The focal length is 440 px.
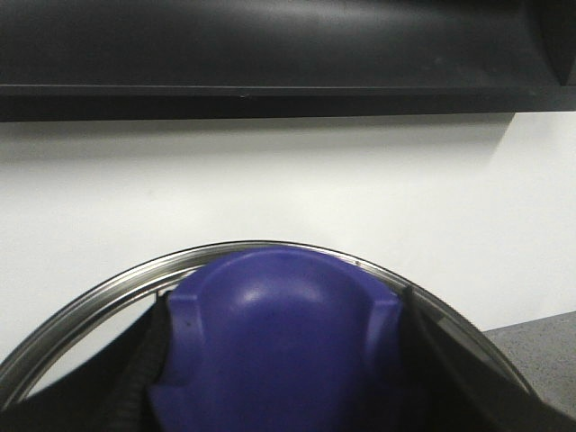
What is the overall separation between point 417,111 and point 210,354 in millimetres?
300

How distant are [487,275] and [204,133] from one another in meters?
0.398

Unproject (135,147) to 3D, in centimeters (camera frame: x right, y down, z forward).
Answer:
(-12.0, -4.0, 35.0)

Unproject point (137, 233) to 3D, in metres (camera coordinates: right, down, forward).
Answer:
(-0.128, 0.030, 0.376)

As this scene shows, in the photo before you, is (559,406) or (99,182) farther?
(559,406)

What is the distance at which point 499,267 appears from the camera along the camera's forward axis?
558mm

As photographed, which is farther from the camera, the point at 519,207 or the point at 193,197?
the point at 519,207

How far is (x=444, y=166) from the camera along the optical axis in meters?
0.470

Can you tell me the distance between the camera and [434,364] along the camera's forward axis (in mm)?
91

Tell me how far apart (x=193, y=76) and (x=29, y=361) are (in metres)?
0.200

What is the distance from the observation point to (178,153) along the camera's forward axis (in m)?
0.365

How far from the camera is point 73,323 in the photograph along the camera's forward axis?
0.518 feet

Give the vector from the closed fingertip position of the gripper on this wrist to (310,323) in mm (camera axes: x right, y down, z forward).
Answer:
(6, -1, -4)

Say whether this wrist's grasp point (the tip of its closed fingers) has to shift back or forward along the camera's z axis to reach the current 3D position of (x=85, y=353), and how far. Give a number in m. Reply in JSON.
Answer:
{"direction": "back", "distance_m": 0.044}

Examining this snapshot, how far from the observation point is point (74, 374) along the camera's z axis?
0.216 feet

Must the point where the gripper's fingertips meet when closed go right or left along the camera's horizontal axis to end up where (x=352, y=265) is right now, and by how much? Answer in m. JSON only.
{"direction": "right", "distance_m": 0.018}

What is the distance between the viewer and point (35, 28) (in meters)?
0.265

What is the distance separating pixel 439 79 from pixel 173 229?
0.256m

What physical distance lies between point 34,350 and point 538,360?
1.869 feet

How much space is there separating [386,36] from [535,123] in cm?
24.4

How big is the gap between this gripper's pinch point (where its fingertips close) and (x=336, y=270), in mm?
19

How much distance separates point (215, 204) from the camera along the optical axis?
1.289 feet

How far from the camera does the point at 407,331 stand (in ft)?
0.345

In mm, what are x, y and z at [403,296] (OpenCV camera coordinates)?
(30, 25, 115)

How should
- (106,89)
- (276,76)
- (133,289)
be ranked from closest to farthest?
(133,289) → (106,89) → (276,76)

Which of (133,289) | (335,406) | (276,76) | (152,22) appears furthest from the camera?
(276,76)

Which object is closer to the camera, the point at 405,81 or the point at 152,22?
the point at 152,22
